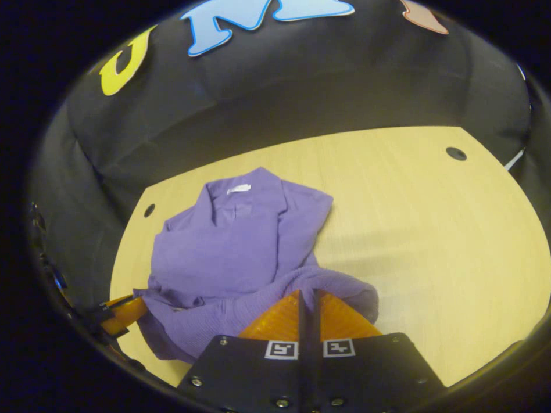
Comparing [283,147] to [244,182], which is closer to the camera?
[244,182]

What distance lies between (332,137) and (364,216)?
277 millimetres

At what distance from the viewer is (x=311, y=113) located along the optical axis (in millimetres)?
397

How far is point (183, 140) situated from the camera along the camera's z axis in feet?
1.55

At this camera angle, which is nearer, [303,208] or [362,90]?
[303,208]

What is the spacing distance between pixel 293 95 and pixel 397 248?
1.342 feet

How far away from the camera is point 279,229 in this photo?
275 millimetres

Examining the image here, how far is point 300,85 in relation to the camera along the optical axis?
13.05 inches

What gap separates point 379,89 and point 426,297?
1.582 feet

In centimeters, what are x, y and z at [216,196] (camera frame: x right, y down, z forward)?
(-13.5, -2.7, 41.0)

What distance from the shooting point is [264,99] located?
1.213 ft

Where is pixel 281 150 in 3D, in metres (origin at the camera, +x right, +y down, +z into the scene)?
(0.011, -0.166, 0.465)

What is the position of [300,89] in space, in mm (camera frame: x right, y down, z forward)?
(41, -300, 343)

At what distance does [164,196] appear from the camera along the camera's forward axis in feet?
1.79

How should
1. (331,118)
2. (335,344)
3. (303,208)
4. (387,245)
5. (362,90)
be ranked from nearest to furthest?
(335,344)
(387,245)
(303,208)
(362,90)
(331,118)

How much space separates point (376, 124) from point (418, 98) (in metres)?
0.15

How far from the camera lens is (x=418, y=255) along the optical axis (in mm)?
194

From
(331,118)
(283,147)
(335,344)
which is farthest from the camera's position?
(283,147)

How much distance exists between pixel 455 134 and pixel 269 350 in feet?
2.14

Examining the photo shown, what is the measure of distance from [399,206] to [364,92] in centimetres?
31.5

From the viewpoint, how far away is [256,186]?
14.57 inches

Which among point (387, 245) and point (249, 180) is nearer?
point (387, 245)

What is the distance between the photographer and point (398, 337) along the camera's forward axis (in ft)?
0.17
